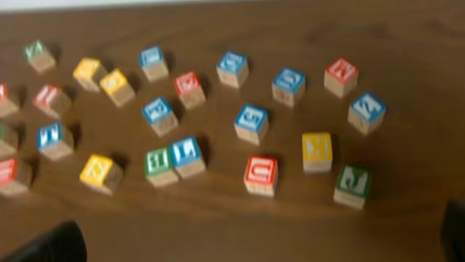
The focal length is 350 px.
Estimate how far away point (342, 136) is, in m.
0.411
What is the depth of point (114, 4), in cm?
60.4
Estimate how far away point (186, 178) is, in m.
0.409
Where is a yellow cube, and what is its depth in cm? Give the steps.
Pixel: (317, 157)
Edge pixels: (317, 133), (317, 171)
Span in pixels = 171 - 133 = 38 px
Actual span ≈ 4.1 cm
Depth = focal length × actual span / span in pixels = 350 × 4.1 / 38 = 37.8 cm
